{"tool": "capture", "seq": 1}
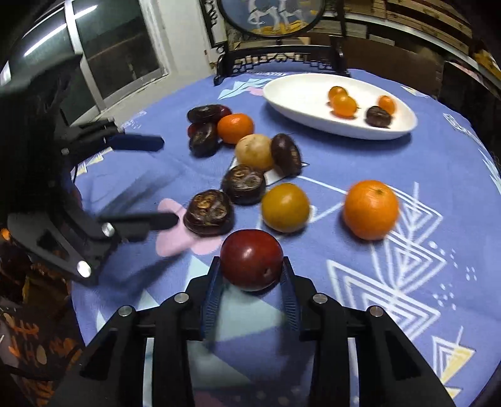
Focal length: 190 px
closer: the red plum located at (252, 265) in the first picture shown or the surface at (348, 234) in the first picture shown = the red plum located at (252, 265) in the first picture shown
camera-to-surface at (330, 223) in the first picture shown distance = 14.8 cm
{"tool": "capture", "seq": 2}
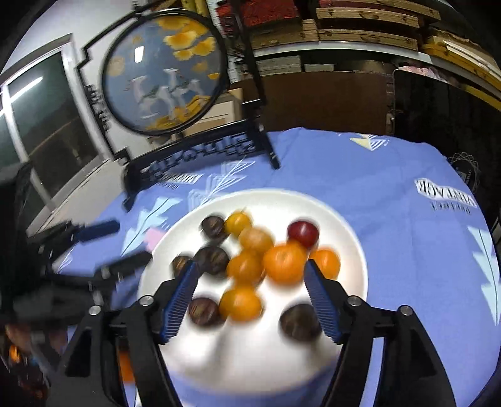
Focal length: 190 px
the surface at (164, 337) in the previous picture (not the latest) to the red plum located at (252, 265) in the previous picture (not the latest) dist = 6.0 cm
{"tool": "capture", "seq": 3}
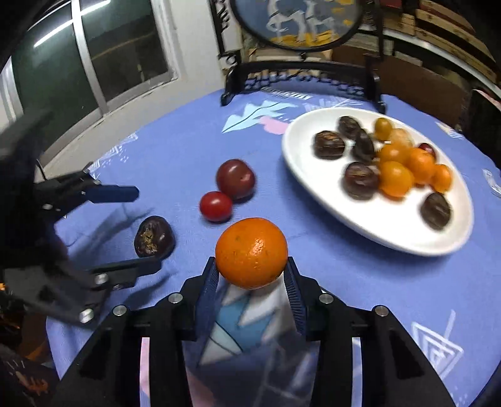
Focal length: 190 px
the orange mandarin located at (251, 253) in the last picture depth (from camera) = 10.1 cm
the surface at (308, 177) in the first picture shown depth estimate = 18.1 cm
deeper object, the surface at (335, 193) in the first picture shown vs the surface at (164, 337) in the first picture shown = the surface at (335, 193) in the first picture shown
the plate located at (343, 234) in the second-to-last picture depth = 19.8 cm
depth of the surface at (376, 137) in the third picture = 23.0 cm
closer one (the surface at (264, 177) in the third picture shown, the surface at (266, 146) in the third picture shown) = the surface at (264, 177) in the third picture shown
